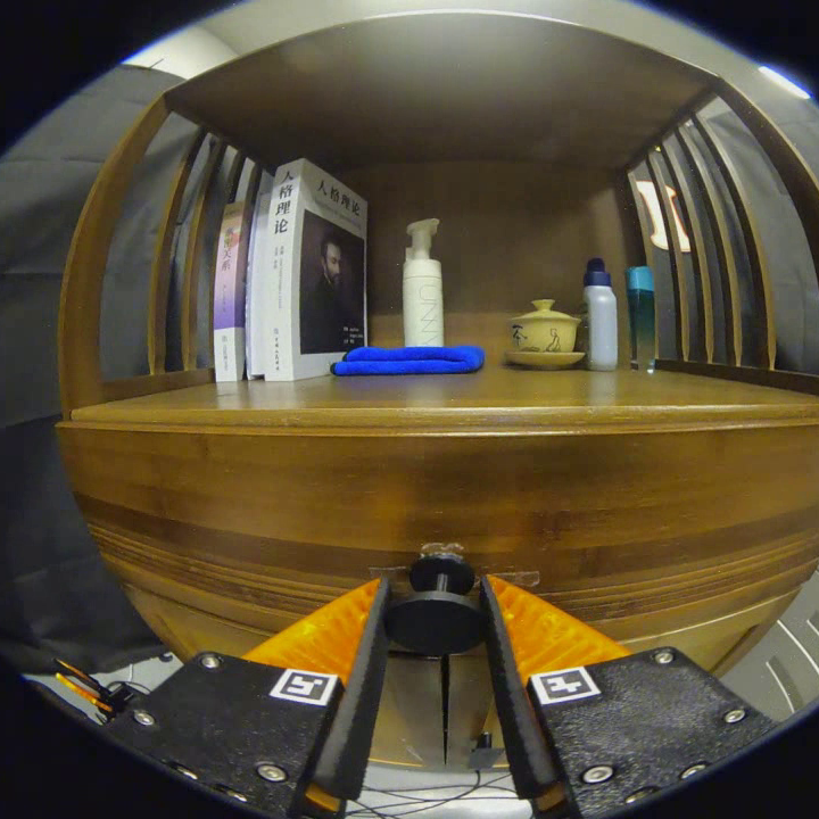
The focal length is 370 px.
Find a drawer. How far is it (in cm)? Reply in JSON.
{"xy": [447, 501], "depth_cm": 14.0}
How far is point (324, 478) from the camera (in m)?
0.14
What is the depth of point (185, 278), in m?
0.29
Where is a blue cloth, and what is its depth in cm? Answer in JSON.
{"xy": [410, 361], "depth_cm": 34.1}
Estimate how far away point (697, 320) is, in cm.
31.3
